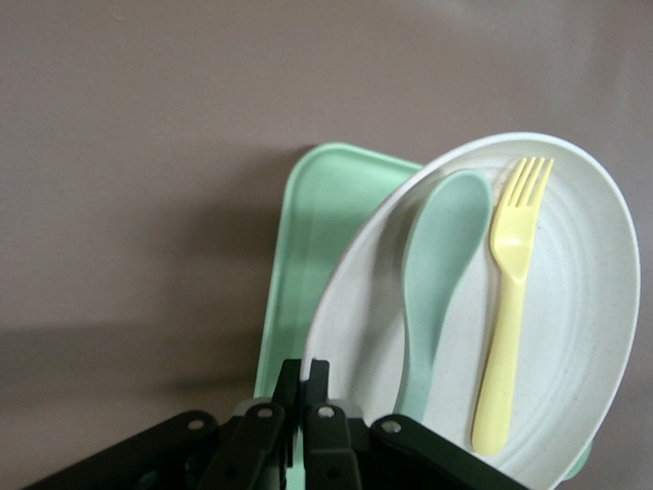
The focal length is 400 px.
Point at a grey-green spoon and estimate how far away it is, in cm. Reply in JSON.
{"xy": [439, 265], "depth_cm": 18.7}
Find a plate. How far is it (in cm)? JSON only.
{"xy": [582, 337], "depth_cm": 23.2}
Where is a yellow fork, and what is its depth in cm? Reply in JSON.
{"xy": [510, 296], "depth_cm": 21.2}
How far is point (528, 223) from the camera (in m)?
0.20
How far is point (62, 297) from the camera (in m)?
0.19
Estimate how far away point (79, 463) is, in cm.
9.5
